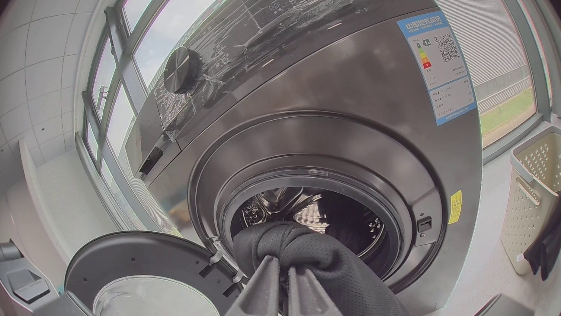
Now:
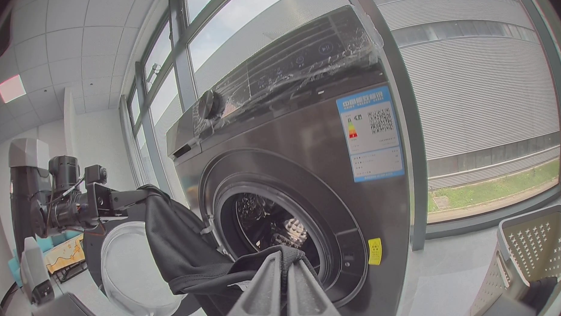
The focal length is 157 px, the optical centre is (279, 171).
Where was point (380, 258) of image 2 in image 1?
[459, 213]
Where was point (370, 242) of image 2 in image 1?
[452, 197]
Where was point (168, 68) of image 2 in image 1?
[116, 87]
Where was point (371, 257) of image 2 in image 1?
[452, 215]
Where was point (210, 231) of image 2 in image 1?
[221, 257]
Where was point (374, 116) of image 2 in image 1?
[441, 42]
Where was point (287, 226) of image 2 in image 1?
[301, 220]
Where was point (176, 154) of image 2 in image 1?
[144, 170]
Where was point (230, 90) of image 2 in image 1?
[216, 35]
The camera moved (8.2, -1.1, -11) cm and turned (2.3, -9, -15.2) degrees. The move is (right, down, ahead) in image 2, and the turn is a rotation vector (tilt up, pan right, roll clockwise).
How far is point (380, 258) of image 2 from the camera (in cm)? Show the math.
Match in image 1: (459, 213)
Lens distortion: too large to triangulate
Estimated depth ≈ 20.1 cm
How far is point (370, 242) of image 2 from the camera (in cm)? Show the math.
Match in image 1: (452, 197)
Lens distortion: too large to triangulate
Estimated depth ≈ 20.6 cm
